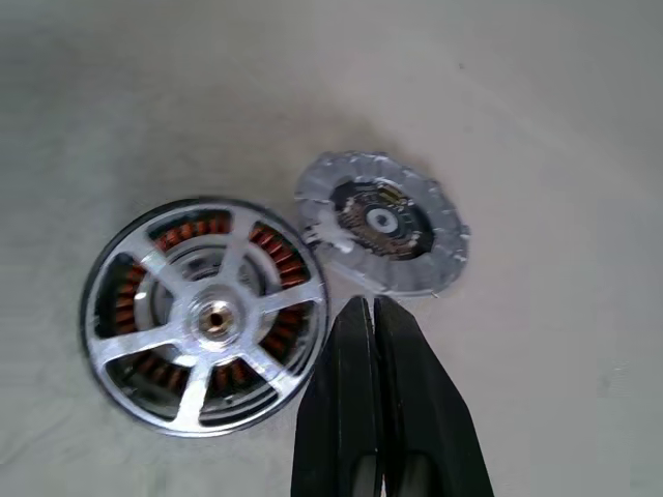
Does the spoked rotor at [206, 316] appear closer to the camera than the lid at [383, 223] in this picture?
Yes
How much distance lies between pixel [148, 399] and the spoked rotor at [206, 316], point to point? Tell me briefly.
Pixel [148, 399] and the spoked rotor at [206, 316] are 3.5 cm apart.
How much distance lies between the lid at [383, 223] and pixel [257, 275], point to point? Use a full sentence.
The segment joining the lid at [383, 223] and pixel [257, 275] has a length of 7.3 cm.
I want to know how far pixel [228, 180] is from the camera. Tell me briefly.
From the lens, pixel [228, 180] is about 22.7 cm away.
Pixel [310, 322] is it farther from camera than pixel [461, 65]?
No
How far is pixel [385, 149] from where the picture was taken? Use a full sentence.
From the look of it, pixel [385, 149] is 24.7 cm from the camera.
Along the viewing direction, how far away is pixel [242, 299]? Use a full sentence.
Relative to the camera, pixel [242, 299] sits at a depth of 15.2 cm.
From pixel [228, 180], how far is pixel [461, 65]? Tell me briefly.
The estimated distance from pixel [461, 65] to pixel [228, 180] is 19.6 cm.
